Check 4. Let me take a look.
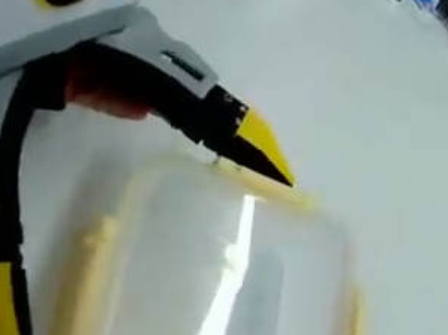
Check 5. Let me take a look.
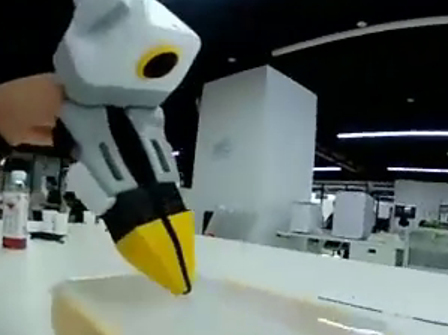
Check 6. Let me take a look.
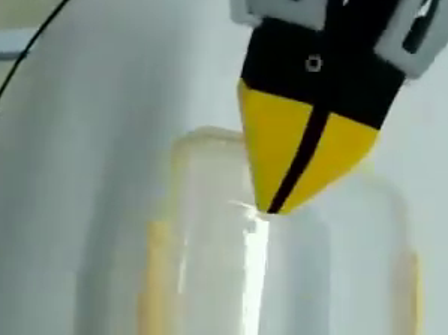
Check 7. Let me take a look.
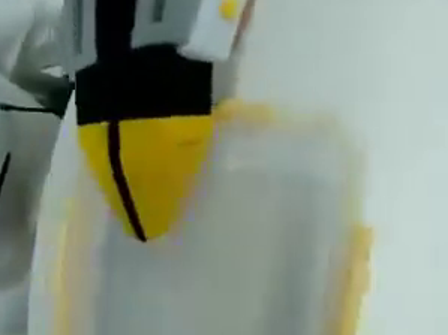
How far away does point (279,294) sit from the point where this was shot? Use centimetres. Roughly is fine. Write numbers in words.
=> eighteen centimetres
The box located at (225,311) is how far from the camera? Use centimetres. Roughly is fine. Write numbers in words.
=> nineteen centimetres
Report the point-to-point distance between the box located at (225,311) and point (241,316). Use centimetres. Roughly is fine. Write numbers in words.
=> one centimetre
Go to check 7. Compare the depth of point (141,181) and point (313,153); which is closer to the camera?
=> point (141,181)
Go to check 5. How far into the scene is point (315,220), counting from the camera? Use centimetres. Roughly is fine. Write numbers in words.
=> two hundred ninety-four centimetres
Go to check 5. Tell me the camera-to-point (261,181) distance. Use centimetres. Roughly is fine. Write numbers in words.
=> three hundred thirty-four centimetres
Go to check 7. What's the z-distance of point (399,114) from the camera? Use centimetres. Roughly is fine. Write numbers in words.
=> nineteen centimetres
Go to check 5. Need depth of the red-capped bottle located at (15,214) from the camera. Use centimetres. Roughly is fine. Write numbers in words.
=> sixty-seven centimetres
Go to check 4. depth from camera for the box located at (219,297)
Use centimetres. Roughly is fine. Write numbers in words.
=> twenty centimetres
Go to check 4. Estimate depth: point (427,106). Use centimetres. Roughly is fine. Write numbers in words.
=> fifty-four centimetres
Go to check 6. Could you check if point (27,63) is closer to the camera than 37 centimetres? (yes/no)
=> yes
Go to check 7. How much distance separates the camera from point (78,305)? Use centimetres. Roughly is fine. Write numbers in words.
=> twenty-three centimetres
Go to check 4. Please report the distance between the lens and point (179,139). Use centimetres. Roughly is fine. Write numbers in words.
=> twenty-five centimetres
